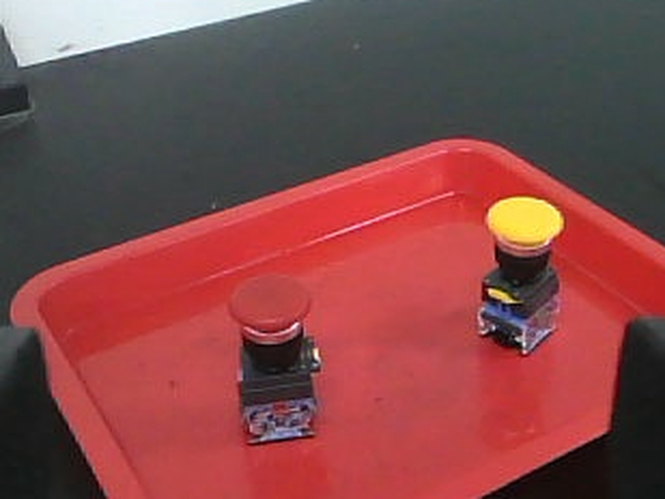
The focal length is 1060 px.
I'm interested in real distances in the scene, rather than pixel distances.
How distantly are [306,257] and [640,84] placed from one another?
357 millimetres

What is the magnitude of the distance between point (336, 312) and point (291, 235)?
0.07m

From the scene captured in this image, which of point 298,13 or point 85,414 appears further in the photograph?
point 298,13

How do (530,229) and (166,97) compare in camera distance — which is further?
(166,97)

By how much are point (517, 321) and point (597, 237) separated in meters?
0.10

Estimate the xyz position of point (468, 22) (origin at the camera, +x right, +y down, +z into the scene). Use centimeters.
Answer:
(12.6, -21.0, 96.5)

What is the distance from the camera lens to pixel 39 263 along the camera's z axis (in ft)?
2.18

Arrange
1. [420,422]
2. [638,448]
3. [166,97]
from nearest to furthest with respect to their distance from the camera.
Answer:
1. [638,448]
2. [420,422]
3. [166,97]

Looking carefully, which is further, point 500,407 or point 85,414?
point 500,407

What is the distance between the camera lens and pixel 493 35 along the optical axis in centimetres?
93.9

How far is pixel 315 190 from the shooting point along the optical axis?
26.11 inches

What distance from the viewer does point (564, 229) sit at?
64.2cm

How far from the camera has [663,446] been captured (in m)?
0.11

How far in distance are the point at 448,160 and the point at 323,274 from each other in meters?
0.13

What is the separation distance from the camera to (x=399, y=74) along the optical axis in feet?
2.88

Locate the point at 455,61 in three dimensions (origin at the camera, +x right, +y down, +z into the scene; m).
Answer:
(0.106, -0.161, 0.897)

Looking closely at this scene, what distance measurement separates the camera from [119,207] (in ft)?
2.35

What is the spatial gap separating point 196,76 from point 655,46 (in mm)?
397

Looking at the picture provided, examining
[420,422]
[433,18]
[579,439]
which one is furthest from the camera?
[433,18]

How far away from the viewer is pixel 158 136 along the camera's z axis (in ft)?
2.62

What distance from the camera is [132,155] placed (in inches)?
30.48

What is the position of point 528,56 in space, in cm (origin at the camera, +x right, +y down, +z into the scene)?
(16.9, -16.6, 90.1)

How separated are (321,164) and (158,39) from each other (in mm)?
286
